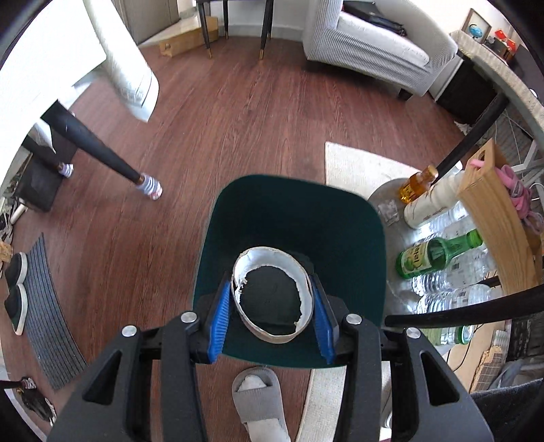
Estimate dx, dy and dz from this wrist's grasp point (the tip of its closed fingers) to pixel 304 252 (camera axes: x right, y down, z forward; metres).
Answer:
(0.084, 0.030, 0.369)

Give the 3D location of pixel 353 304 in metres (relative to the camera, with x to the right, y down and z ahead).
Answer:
(0.127, 0.119, 0.283)

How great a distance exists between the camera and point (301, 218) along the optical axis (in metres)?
0.359

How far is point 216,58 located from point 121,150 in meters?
0.755

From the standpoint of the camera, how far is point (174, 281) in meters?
0.472

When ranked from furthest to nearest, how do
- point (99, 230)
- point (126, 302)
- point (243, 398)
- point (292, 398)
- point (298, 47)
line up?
point (298, 47), point (99, 230), point (126, 302), point (292, 398), point (243, 398)

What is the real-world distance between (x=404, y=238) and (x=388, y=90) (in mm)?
1010

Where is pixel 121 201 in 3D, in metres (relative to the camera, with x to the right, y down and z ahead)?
(-0.468, -0.075, 0.535)

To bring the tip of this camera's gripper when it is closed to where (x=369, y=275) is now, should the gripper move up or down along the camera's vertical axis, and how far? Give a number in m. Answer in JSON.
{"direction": "down", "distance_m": 0.035}

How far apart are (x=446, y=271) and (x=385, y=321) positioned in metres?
0.157

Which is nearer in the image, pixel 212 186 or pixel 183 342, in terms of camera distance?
pixel 183 342

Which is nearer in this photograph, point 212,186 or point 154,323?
point 154,323

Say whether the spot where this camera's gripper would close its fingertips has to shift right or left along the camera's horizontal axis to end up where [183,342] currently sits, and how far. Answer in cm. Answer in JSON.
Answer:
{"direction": "left", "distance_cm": 3.0}

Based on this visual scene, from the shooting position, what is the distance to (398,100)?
85.8cm

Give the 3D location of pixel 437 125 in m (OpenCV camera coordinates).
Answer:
(0.999, -0.598, 0.839)

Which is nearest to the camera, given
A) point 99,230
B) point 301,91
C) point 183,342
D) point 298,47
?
point 183,342

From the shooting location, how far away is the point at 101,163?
0.581m

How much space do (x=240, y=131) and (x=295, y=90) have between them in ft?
1.179

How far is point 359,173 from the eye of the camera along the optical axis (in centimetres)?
62.4

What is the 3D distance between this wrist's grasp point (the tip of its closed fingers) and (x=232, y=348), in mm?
133

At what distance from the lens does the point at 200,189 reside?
0.566m

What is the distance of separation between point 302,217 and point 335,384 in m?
0.435

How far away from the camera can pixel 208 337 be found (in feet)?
0.228

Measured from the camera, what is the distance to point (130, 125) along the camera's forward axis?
653 millimetres

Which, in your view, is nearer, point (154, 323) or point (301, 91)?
point (154, 323)

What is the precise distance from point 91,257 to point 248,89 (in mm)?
861

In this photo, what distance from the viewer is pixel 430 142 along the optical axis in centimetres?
75.9
